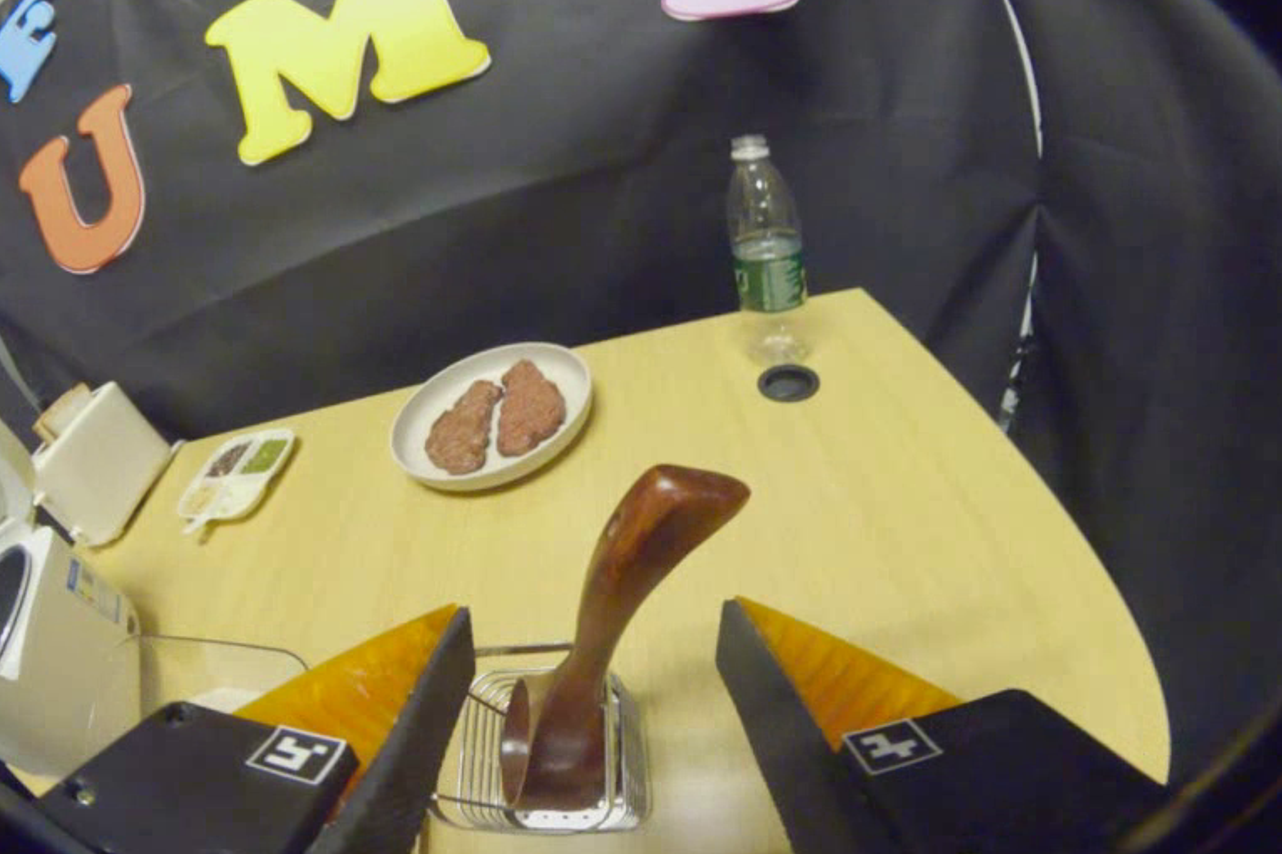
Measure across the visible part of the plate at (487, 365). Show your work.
True span ≈ 19.7 cm
Edge pixels: (391, 452), (591, 385)
Span in pixels = √((591 - 391)² + (452 - 385)²) = 211 px
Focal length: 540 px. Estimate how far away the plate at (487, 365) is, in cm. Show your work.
Distance from the camera = focal length · true span / span in pixels = 540 · 19.7 / 211 = 50.4 cm
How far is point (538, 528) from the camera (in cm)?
36.9
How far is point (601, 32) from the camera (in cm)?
47.0
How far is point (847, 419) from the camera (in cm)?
36.5
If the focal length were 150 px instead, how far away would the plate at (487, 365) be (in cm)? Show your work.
Distance from the camera = focal length · true span / span in pixels = 150 · 19.7 / 211 = 14.0 cm
